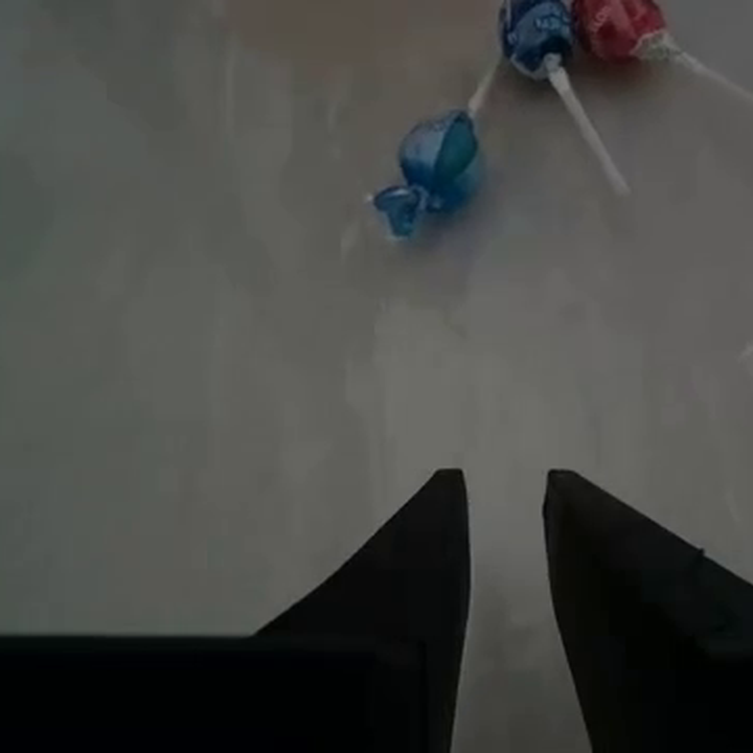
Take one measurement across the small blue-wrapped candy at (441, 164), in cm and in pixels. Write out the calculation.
Physical size ≈ 2.9 cm
Endpoints: (373, 204), (478, 143)
Size in the image = sqrt((478 - 373)^2 + (204 - 143)^2) = 121 px
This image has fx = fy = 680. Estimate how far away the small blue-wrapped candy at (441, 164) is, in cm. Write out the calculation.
Depth = focal length * physical size / size in the image = 680 * 2.9 / 121 = 16.3 cm
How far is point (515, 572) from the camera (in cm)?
12.9
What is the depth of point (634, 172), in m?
0.170
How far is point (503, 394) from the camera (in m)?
0.147
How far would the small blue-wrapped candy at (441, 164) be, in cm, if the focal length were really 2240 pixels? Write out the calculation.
Depth = focal length * physical size / size in the image = 2240 * 2.9 / 121 = 53.7 cm
